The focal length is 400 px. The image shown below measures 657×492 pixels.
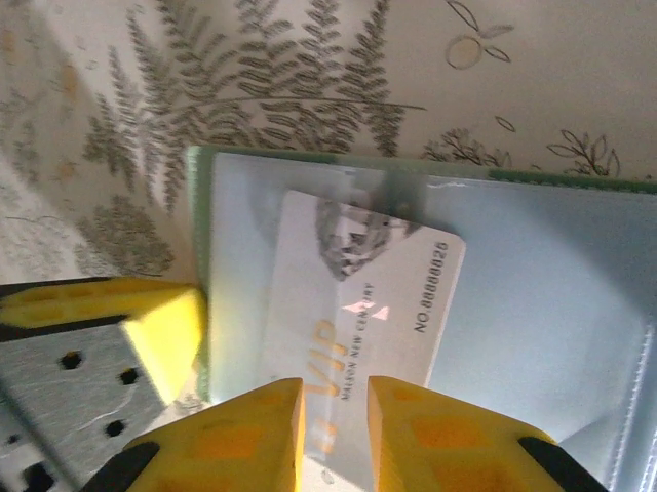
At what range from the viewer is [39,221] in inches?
8.65

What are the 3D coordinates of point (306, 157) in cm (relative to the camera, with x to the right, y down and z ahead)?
(-0.8, -2.8, 12.7)

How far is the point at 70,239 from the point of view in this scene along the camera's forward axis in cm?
20.7

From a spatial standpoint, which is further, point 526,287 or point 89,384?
point 89,384

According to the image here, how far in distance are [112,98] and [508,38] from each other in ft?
0.520

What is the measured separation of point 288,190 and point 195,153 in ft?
0.171

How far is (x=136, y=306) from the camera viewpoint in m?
0.133

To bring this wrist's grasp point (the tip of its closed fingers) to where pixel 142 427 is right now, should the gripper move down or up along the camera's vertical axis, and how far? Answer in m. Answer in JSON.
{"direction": "down", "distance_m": 0.025}

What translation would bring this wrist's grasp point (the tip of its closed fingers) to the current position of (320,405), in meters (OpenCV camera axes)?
(-0.005, 0.015, 0.034)

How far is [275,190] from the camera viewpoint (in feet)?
0.413

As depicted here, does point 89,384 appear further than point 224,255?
No

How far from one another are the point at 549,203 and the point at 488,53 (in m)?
0.041

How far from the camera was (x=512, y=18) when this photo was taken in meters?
0.095

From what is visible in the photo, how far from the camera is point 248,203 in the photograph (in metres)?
0.133

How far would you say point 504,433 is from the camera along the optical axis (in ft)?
0.213

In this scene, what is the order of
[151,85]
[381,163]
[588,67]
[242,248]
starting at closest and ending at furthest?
[588,67] < [381,163] < [242,248] < [151,85]

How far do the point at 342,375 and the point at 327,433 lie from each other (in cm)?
2.3

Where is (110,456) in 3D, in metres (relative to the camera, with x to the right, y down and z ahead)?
(-0.071, 0.067, 0.126)

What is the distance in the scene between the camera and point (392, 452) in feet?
0.207

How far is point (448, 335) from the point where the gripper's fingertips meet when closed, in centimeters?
3.3

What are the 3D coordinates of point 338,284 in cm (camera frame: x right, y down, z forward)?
(0.2, 1.1, 11.6)

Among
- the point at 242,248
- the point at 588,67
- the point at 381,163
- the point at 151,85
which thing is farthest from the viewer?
the point at 151,85

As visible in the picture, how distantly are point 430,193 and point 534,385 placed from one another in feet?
0.174

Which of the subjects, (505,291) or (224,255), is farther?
(224,255)

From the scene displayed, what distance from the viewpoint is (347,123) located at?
120mm

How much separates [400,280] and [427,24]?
0.068m

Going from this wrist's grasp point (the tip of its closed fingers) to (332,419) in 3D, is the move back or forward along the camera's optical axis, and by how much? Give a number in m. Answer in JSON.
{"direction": "forward", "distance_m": 0.033}
